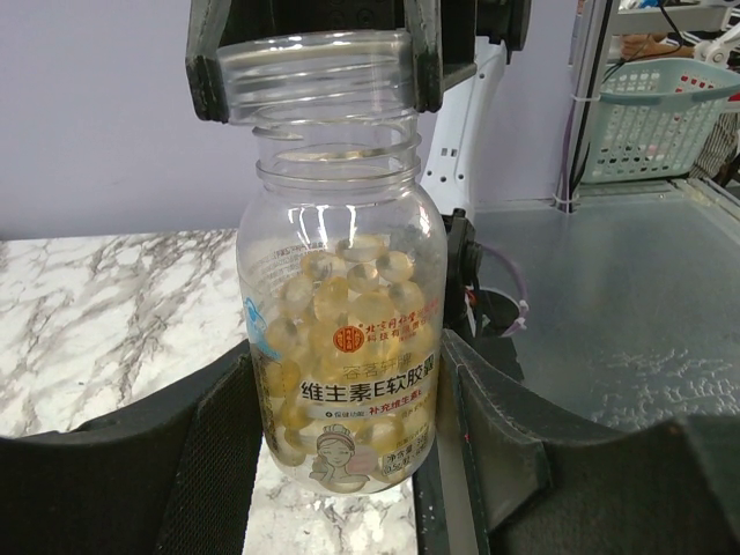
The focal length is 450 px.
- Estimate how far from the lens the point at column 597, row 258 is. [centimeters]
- About 65.7 cm.
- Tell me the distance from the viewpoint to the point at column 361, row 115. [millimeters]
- About 88 mm.
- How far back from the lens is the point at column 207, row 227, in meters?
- About 0.833 m.
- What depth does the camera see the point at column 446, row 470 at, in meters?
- About 0.118 m.
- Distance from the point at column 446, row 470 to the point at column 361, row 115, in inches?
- About 3.5 in.
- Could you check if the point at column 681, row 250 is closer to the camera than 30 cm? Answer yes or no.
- No.
